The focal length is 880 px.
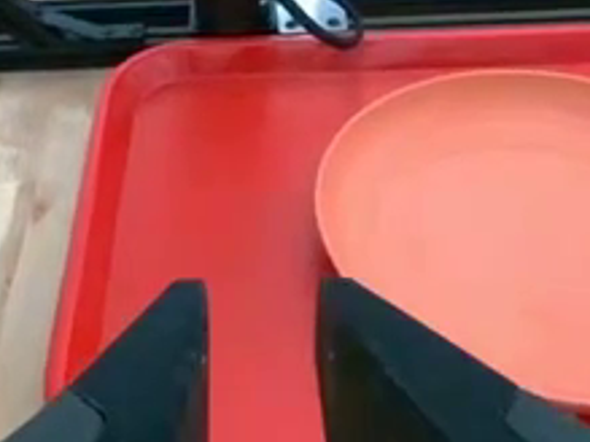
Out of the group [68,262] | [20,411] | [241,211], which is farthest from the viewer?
[241,211]

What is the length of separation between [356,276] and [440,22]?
271 millimetres

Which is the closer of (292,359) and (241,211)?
(292,359)

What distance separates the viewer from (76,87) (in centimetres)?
61.1

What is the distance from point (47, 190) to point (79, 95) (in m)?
0.10

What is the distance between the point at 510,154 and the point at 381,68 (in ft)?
0.40

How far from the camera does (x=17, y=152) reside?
0.56 m

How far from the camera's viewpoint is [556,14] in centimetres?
65.4

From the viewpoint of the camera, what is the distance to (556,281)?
1.576 feet

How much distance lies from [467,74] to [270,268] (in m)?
0.18

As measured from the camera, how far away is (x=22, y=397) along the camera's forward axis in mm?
424

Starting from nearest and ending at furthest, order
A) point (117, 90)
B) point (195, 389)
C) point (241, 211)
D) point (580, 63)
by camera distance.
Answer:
point (195, 389), point (241, 211), point (117, 90), point (580, 63)

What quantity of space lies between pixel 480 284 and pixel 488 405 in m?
0.41

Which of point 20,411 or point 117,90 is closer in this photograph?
point 20,411

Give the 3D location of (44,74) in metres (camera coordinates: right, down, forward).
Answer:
(-0.187, -0.109, 0.622)

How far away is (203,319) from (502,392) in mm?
32

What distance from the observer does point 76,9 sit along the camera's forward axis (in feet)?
2.15

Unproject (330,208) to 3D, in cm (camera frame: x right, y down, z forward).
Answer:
(1.7, -0.7, 48.0)

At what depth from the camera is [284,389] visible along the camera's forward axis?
16.96 inches

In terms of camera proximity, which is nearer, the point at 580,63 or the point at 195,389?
the point at 195,389

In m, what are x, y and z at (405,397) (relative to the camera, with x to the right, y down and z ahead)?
(0.009, 0.015, 0.077)

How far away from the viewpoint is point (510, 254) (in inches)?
19.45

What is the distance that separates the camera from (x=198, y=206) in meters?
0.52
